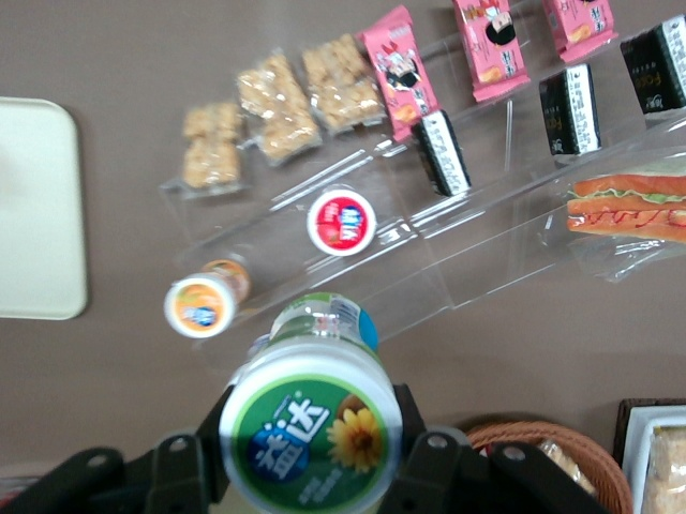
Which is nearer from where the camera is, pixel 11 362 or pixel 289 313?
pixel 289 313

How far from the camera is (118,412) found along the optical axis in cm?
55.6

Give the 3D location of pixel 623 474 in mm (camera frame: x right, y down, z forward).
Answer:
(372, 294, 553)

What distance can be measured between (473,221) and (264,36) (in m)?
0.330

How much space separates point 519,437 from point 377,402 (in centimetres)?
48.7

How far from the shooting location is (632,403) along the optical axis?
55.7 centimetres

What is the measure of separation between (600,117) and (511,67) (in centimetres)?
14.9

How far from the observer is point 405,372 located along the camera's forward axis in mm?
551

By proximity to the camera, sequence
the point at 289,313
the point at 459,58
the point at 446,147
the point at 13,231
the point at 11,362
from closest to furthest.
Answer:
the point at 289,313 < the point at 446,147 < the point at 459,58 < the point at 13,231 < the point at 11,362

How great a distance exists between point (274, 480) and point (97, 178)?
50.1cm

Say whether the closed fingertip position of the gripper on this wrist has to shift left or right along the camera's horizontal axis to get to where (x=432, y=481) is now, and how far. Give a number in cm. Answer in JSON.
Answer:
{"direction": "right", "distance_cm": 2.7}

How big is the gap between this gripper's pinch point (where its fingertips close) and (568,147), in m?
0.339

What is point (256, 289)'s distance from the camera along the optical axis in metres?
0.525

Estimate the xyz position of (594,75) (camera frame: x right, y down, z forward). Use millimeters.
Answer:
(288, -213, 478)

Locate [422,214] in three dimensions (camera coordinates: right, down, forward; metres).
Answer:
(0.092, -0.053, 0.509)

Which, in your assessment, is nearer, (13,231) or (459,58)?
(459,58)

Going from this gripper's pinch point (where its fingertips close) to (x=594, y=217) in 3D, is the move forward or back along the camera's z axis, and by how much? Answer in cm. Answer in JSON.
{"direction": "forward", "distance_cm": 18.4}

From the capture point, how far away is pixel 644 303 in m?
0.536

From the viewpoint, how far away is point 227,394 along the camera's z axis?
13.5 centimetres

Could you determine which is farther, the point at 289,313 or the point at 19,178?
the point at 19,178

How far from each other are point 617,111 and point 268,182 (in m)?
0.425

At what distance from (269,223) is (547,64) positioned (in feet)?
1.239

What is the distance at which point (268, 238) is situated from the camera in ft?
1.683

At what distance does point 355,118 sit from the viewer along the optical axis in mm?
439

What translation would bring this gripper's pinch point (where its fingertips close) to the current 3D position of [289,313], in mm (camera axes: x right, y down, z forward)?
(-16, -29, 27)

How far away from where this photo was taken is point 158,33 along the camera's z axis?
47.1 centimetres

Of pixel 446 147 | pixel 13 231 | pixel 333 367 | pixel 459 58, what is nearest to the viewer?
pixel 333 367
